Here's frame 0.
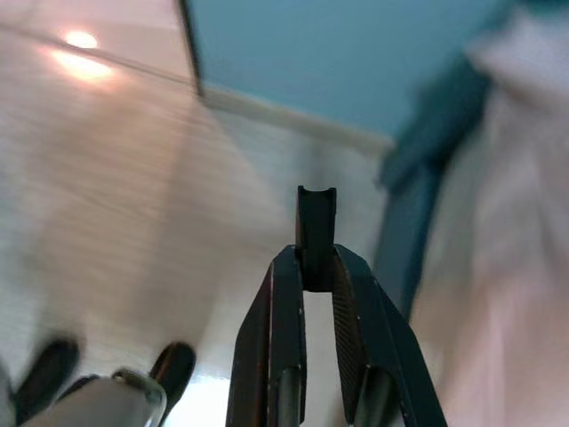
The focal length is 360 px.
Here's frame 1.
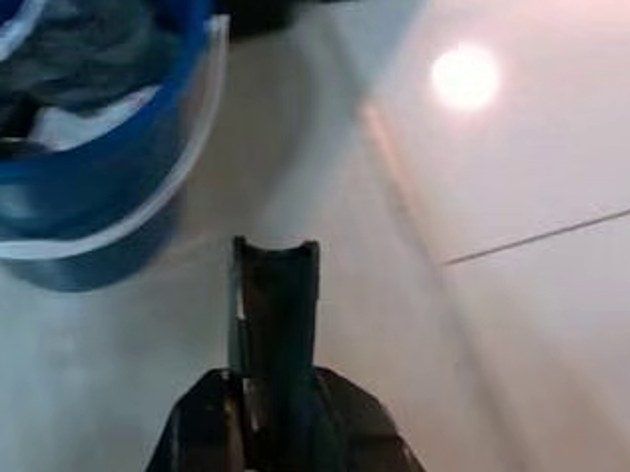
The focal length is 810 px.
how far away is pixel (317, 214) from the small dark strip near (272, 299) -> 74.2 cm
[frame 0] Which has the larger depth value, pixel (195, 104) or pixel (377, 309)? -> pixel (195, 104)
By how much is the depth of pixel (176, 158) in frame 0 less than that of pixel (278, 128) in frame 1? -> 13.4 cm
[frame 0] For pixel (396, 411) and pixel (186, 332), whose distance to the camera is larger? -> pixel (186, 332)
